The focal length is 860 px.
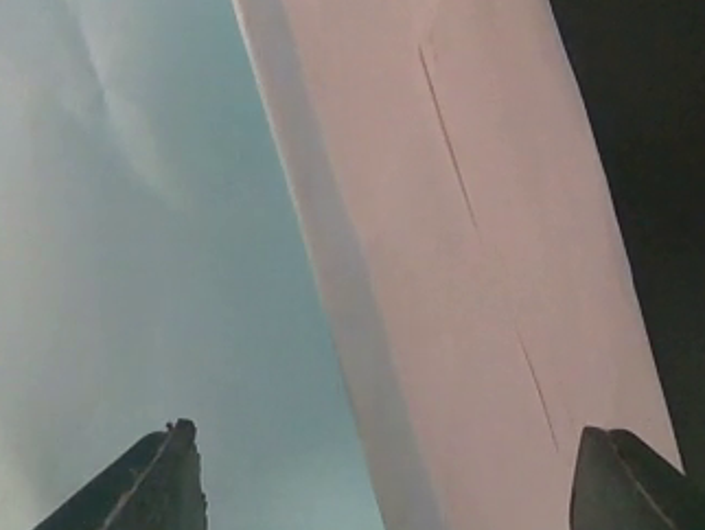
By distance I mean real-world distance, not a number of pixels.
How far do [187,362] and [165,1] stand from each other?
0.086m

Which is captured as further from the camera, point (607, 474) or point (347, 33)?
point (347, 33)

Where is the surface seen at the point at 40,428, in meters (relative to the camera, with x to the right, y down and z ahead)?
(-0.069, 0.036, 0.196)

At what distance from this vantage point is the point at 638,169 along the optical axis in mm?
194

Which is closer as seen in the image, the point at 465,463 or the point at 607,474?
the point at 607,474

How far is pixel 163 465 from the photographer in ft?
0.281

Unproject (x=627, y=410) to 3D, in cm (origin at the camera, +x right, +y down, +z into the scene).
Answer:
(5.7, 3.0, 18.2)

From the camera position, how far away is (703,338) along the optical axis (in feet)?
0.641

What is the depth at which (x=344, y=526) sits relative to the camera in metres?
0.199

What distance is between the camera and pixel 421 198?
0.142 m

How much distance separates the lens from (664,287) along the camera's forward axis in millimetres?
195

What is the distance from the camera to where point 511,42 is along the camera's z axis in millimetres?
174

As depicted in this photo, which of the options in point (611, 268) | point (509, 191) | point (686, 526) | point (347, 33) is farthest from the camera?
point (611, 268)

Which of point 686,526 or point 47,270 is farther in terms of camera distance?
point 47,270

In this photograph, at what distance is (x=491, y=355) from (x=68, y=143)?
115mm

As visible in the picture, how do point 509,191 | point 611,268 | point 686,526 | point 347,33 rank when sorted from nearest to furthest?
point 686,526, point 347,33, point 509,191, point 611,268

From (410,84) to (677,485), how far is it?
8.5cm

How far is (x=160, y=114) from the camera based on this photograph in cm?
20.5

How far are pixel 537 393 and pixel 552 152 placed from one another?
51 millimetres

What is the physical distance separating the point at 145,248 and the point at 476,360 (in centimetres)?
9.1

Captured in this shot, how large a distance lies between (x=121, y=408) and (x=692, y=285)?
0.132m

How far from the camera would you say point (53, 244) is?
0.201 m

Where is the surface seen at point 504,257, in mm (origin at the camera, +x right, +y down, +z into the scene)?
(28, -2, 158)
